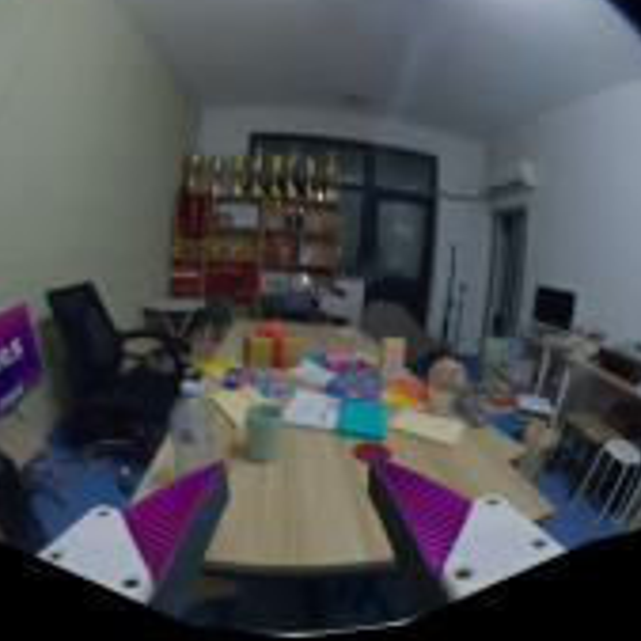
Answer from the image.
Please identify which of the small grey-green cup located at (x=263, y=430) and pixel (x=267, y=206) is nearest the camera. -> small grey-green cup located at (x=263, y=430)
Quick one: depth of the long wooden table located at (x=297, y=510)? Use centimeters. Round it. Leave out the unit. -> 52
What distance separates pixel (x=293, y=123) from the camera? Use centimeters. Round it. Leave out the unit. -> 351
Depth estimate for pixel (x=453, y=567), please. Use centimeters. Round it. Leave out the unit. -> 6
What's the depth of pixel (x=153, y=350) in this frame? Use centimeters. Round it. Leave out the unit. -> 231
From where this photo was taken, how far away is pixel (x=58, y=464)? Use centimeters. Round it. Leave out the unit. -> 128
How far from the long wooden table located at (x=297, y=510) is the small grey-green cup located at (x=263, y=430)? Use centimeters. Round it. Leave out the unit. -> 18
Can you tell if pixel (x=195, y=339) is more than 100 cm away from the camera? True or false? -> true
